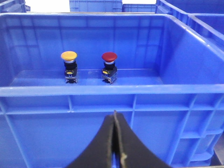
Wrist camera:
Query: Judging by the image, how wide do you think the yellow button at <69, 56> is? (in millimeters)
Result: approx. 38 millimeters
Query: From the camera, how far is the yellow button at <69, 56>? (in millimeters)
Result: approx. 423 millimeters
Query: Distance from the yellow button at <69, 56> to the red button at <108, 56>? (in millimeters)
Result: approx. 98 millimeters
